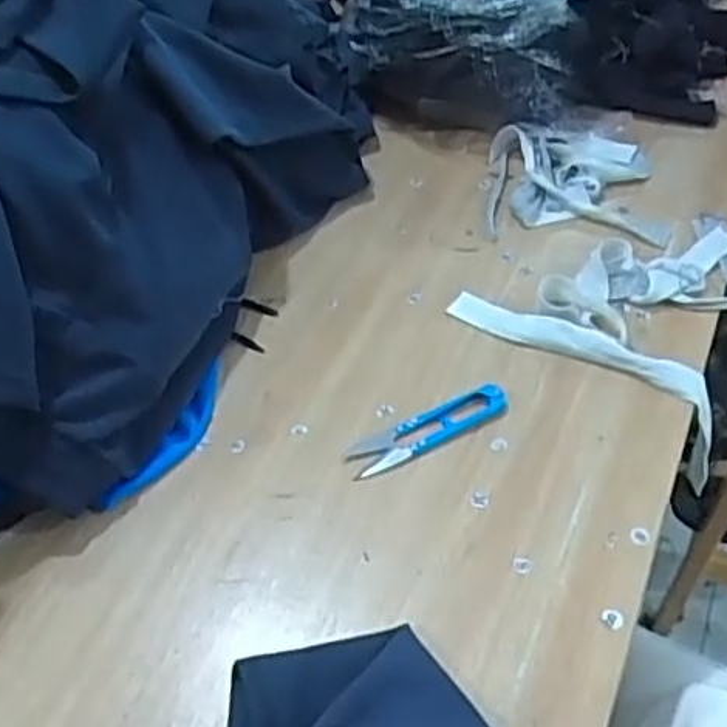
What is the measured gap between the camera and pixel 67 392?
602mm

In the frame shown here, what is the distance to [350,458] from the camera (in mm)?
638

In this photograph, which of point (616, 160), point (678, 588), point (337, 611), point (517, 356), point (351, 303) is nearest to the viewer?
point (337, 611)

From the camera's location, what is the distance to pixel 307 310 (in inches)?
29.72

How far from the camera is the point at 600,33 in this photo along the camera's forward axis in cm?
87.8

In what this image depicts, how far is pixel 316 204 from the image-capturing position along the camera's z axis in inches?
32.13

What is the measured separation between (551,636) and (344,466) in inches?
7.03

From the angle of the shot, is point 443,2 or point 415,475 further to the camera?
point 443,2

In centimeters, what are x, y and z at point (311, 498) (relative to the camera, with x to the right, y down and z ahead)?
(-3.5, 9.1, 62.7)

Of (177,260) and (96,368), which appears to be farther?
(177,260)

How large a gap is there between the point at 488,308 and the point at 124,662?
0.368 meters

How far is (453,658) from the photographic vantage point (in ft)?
1.755

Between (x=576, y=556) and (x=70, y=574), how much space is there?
0.318 meters

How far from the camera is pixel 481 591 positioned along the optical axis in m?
0.563

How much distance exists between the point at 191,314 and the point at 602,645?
36.0cm

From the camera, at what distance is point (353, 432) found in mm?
660

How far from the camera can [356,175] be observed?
842mm

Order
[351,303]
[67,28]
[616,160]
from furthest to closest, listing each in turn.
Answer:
1. [616,160]
2. [351,303]
3. [67,28]

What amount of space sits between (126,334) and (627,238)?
0.409 metres

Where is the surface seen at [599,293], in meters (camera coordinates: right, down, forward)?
(0.181, -0.054, 0.710)

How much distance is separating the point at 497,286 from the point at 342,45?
1.058 feet

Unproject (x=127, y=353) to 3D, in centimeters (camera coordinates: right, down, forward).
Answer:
(-16.0, -0.7, 62.1)
